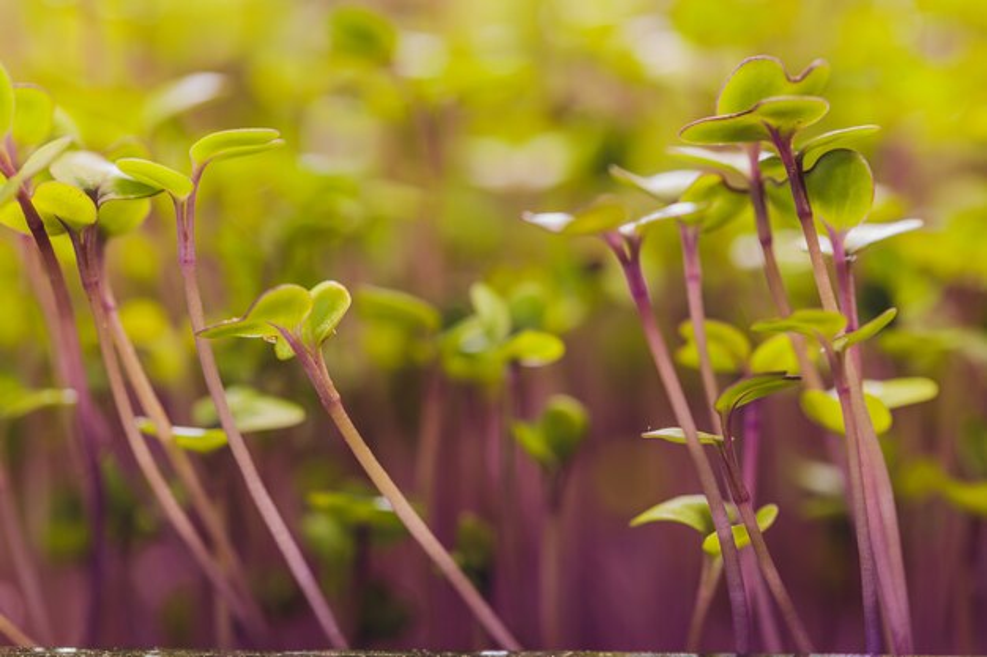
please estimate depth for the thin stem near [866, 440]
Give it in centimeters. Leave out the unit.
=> 12.6
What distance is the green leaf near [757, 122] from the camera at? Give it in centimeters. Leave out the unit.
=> 11.9
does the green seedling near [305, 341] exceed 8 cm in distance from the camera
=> yes
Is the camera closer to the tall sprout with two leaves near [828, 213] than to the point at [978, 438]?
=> yes
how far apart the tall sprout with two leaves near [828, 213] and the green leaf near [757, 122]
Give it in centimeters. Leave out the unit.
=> 1.2
